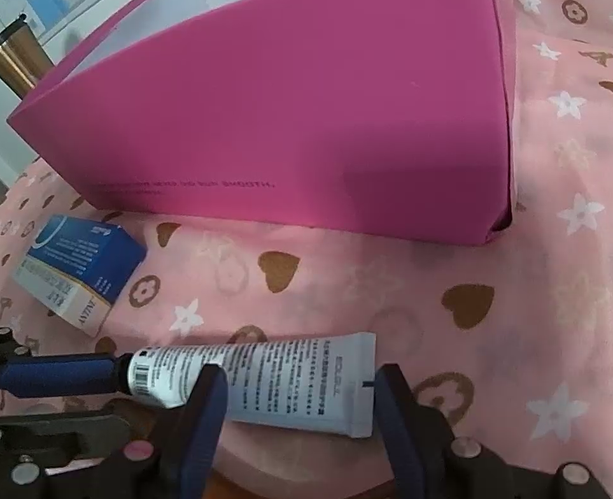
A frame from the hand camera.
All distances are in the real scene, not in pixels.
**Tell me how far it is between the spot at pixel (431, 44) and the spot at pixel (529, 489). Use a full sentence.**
Taking depth into account, the spot at pixel (431, 44) and the spot at pixel (529, 489) are 102 mm apart.

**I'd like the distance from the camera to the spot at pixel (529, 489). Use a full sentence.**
The spot at pixel (529, 489) is at a depth of 61 mm.

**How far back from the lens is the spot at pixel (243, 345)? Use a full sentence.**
Seen from the camera, the spot at pixel (243, 345) lies at a depth of 139 mm.

